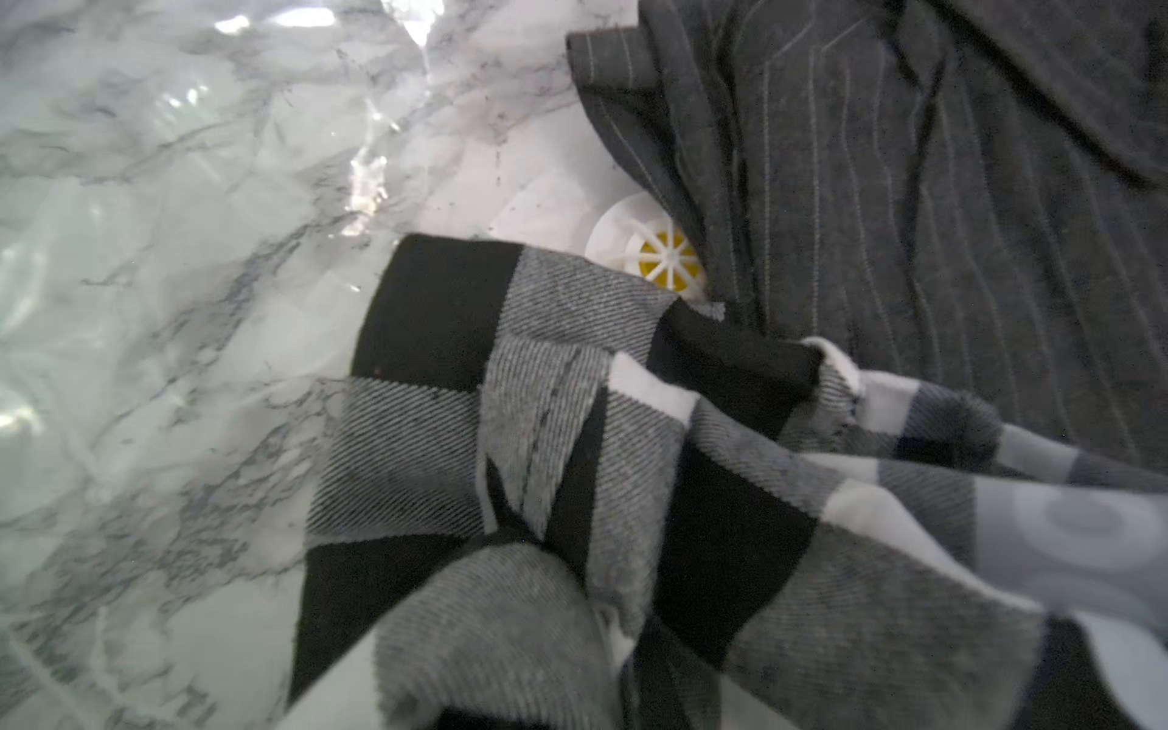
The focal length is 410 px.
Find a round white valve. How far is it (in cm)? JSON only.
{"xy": [623, 238], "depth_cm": 14.1}
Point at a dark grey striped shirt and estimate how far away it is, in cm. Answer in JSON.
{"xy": [917, 221], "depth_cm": 13.2}
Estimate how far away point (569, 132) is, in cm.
14.8
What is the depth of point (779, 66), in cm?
12.6
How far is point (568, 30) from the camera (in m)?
0.154
